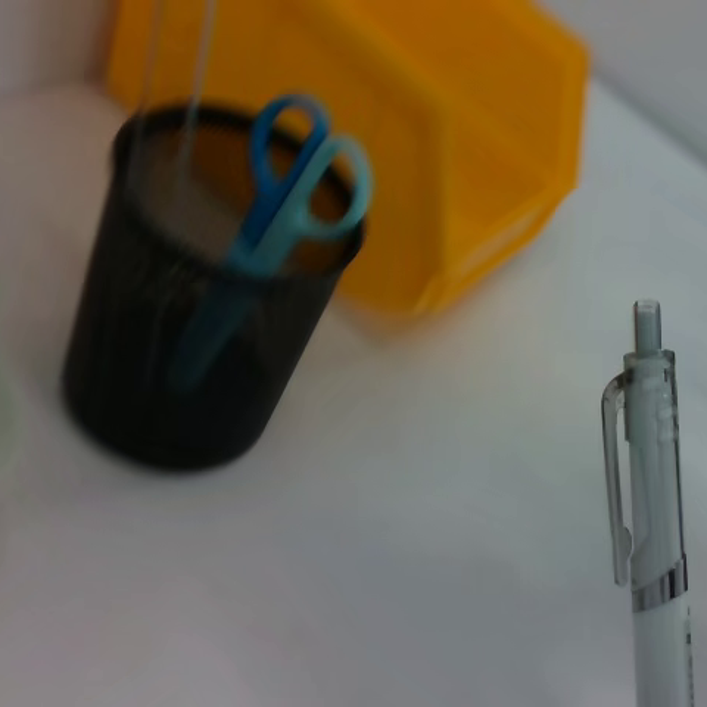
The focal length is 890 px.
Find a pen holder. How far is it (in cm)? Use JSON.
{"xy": [180, 324], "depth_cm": 28.6}
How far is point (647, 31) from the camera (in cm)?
72.4
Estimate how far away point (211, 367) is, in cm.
30.1
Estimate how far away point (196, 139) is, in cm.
31.2
